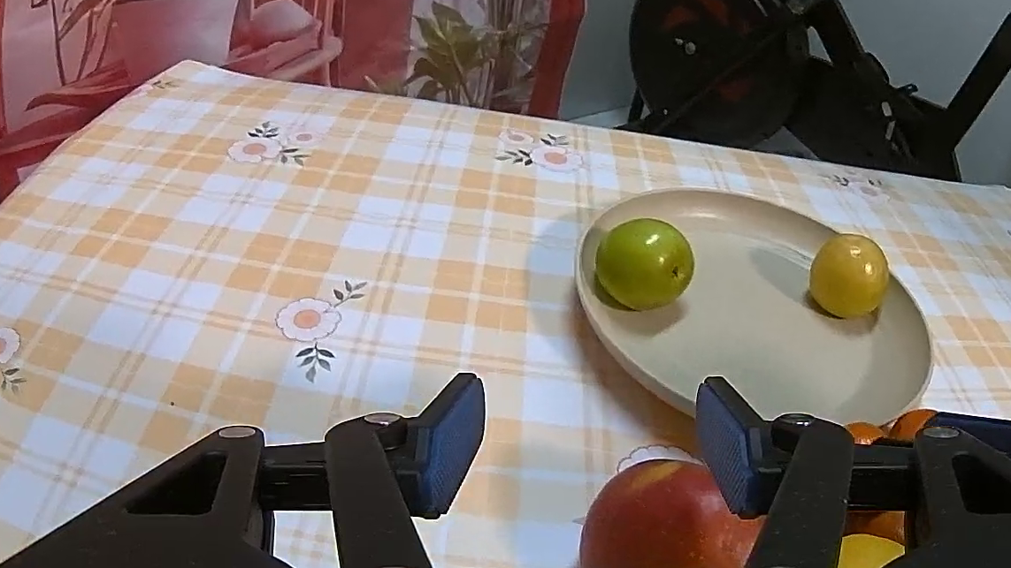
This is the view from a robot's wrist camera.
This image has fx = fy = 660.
When the red apple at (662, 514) is the comparison point, does the green fruit at (642, 259) sit closer to the camera or farther from it? Farther
So to get the beige plate at (745, 322) to the red apple, are we moving it closer to the camera or farther from the camera? Closer
With the yellow fruit at (848, 278) as the goal, is the required motion of the red apple to the left or to the right in the image? Right
Answer right or left: where is the yellow fruit at (848, 278) relative to the green fruit at (642, 259) in the photo? Right
Would a robot that picked up the red apple and carried it to the yellow fruit at (848, 278) need to move it farther from the camera or closer to the camera? Farther
